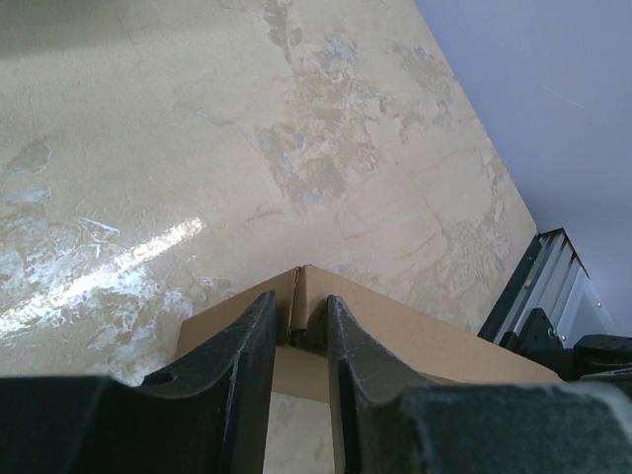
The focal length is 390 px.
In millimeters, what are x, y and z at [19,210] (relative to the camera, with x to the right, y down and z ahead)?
(-166, -16, 208)

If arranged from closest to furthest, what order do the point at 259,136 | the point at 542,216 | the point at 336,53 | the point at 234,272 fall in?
the point at 234,272 → the point at 259,136 → the point at 336,53 → the point at 542,216

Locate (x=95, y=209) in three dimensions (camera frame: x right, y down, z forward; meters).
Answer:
(-0.137, -0.018, 0.231)

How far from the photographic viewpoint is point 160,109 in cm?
27.4

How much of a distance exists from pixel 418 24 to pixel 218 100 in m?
0.377

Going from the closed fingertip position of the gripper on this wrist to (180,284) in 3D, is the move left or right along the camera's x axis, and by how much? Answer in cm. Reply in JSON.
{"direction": "left", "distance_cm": 8.4}

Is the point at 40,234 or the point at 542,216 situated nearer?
the point at 40,234

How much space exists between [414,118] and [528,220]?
260 millimetres

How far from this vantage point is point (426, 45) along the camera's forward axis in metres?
0.537

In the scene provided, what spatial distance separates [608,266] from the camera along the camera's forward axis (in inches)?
24.01

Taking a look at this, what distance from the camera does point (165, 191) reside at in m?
0.260

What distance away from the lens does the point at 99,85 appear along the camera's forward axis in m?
0.252

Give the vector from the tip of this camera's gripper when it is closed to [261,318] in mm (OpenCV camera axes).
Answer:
(-10, -1, -33)

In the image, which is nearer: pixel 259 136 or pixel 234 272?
pixel 234 272

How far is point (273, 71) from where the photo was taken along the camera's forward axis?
34.9cm

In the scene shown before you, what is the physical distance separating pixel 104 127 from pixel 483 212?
43.8 centimetres

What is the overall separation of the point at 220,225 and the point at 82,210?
0.086 metres

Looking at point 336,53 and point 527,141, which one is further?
point 527,141

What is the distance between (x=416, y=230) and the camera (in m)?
0.410

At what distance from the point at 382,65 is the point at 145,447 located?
0.484 m

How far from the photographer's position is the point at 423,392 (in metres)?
0.033

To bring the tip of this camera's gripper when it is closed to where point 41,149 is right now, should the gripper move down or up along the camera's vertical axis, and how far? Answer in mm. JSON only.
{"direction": "up", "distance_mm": 77}

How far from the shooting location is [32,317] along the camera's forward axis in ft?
0.653

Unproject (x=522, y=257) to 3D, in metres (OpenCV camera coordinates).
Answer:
(0.286, 0.024, 0.546)

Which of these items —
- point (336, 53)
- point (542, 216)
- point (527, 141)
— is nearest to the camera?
point (336, 53)

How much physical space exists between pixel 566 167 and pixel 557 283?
0.177m

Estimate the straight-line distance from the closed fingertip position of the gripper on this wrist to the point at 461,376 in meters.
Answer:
0.088
